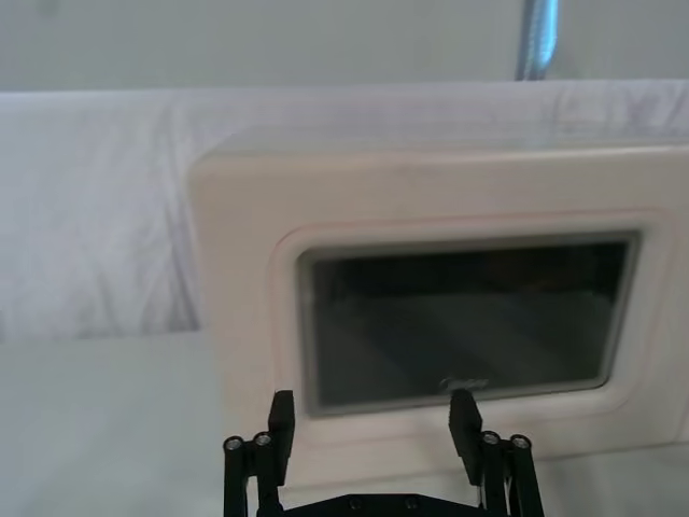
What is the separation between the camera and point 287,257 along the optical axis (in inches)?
9.49

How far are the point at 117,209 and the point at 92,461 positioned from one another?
0.324m

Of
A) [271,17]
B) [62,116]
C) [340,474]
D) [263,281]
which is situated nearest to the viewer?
[263,281]

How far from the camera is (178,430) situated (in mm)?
396

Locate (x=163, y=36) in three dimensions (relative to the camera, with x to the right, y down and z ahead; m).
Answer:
(-0.323, -0.391, 0.739)

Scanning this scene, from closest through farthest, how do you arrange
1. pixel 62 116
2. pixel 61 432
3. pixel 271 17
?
pixel 61 432, pixel 62 116, pixel 271 17

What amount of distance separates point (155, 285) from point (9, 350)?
0.186 meters

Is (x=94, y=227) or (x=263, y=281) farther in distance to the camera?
(x=94, y=227)

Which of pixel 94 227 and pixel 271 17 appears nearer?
pixel 94 227

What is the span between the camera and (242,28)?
752 mm

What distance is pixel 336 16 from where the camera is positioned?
30.01 inches

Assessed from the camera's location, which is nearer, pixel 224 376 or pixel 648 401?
pixel 224 376

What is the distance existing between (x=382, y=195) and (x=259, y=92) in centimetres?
39.5

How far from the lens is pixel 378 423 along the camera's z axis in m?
0.301

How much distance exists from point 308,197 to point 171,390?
32.6 cm

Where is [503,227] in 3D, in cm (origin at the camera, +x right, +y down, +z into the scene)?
(9.4, -1.9, 25.7)

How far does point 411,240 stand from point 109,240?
48.5 cm

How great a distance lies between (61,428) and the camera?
403 mm

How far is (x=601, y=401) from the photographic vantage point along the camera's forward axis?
32.2cm

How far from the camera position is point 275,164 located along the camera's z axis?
22.4 centimetres

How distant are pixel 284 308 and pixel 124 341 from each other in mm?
392

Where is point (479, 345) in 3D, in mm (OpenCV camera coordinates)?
(91, 59, 294)

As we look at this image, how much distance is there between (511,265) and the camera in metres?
0.272
